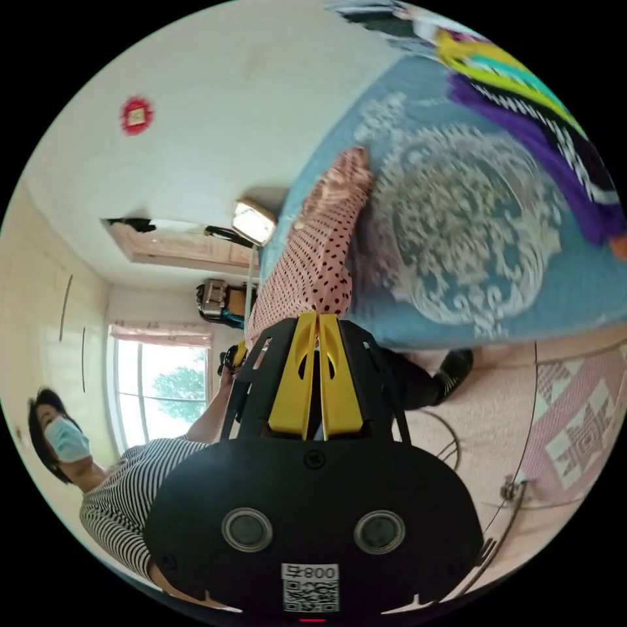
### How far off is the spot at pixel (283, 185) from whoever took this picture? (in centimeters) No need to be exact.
93 cm

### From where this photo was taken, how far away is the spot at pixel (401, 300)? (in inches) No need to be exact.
11 in

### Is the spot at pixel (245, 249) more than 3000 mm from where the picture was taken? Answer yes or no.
No

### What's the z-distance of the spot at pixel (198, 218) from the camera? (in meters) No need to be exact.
1.15 m

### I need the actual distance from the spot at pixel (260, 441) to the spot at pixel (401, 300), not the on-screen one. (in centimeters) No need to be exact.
28 cm

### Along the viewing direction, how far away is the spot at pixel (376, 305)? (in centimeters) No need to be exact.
33 cm

